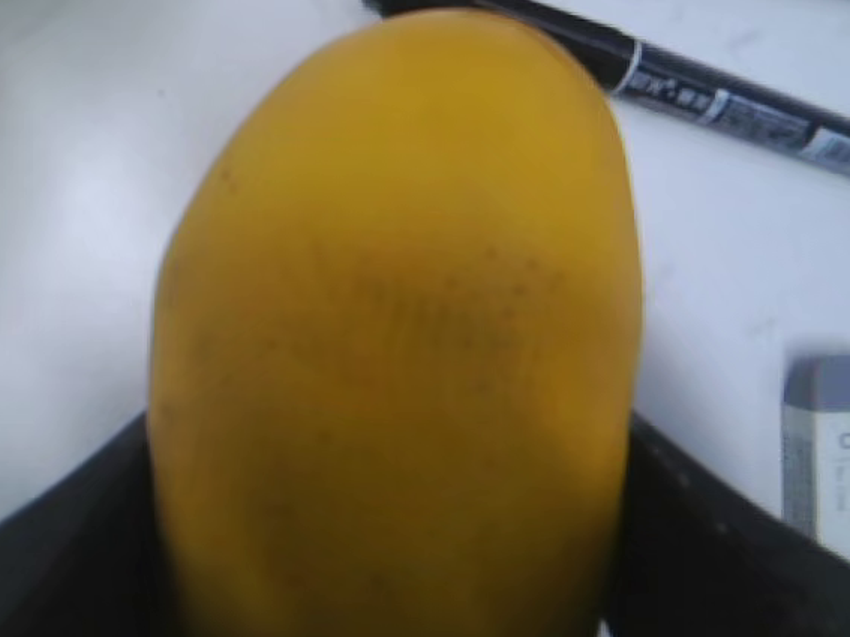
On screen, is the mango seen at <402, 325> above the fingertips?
Yes.
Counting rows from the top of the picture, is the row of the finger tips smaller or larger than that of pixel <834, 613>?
The row number is smaller for the finger tips.
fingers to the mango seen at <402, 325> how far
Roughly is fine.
It measures 5 cm.
